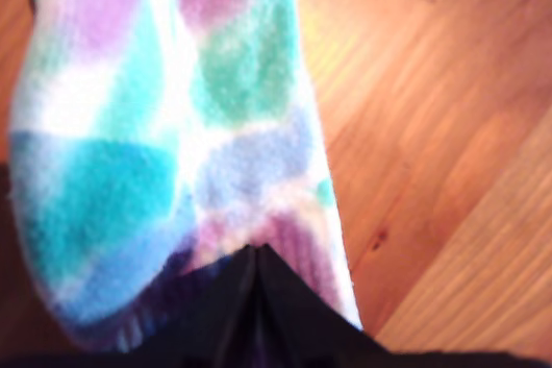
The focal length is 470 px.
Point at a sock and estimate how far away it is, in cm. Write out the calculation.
Pixel: (167, 142)
Edge pixels: (10, 132), (314, 101)
Apparent span = √((314 - 10)² + (132 - 101)²) = 306 px
True span ≈ 7.8 cm
Distance = focal length × true span / apparent span = 470 × 7.8 / 306 = 12.0 cm
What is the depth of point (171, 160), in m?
0.123
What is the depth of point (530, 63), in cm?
12.8
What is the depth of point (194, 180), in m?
0.125
